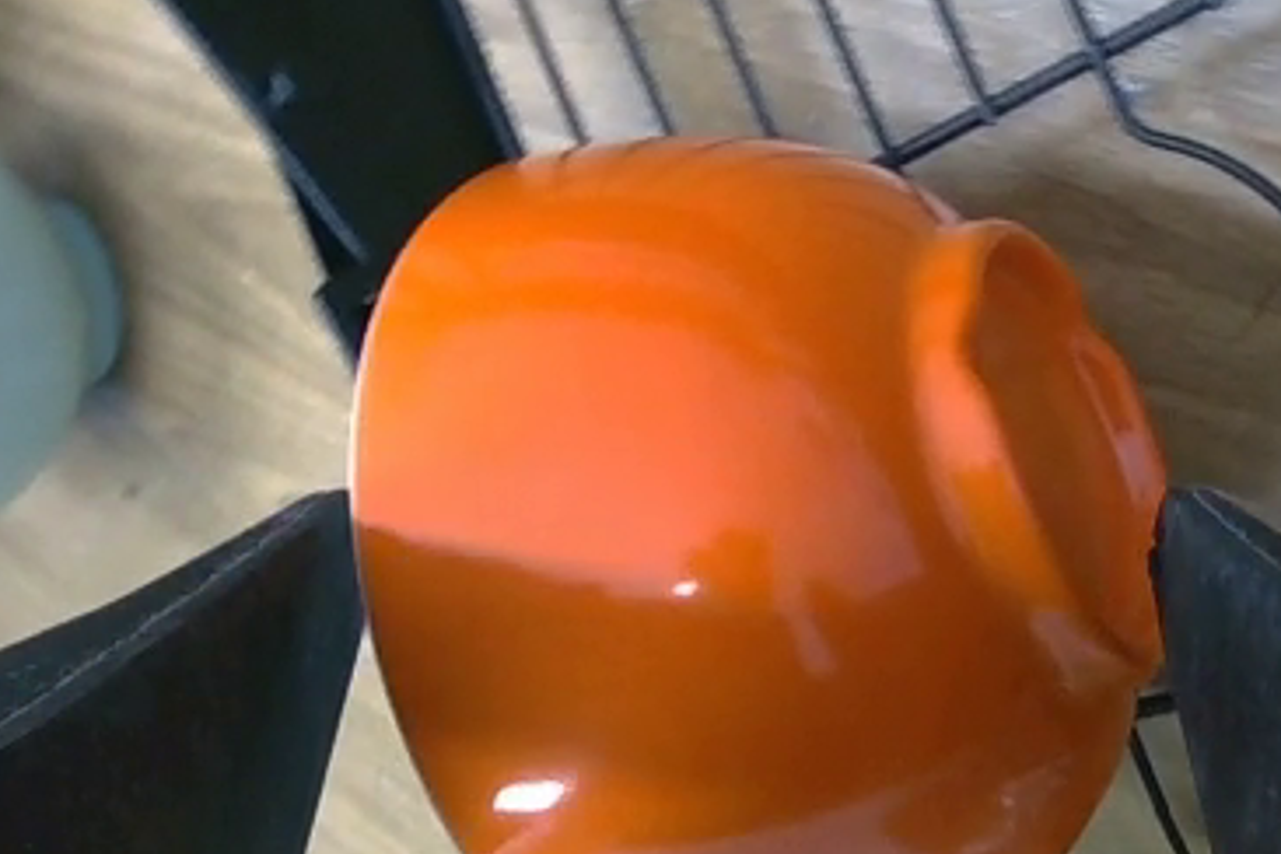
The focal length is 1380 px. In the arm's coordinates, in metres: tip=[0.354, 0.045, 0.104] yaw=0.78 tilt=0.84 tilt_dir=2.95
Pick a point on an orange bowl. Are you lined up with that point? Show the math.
Orange bowl: pixel (757, 481)
Spot straight below the gripper: (754, 521)
Gap right in the picture ≈ 0.010 m
Gap up in the picture ≈ 0.010 m
Picture right, in the arm's axes = (cos(yaw), sin(yaw)) = (cos(0.78), sin(0.78)) = (0.711, 0.703)
Picture up, in the arm's axes = (-sin(yaw), cos(yaw)) = (-0.703, 0.711)
Move = gap right × picture right + gap up × picture up = 0.010 × (0.711, 0.703) + 0.010 × (-0.703, 0.711) = (0.000, 0.014) m
Goal = tip + move = (0.354, 0.045) + (0.000, 0.014) = (0.354, 0.059) m
Distance to move = √(0.000² + 0.014²) = 0.014 m
Lined up (within 0.02 m)? 0.014 < 0.02, so yes
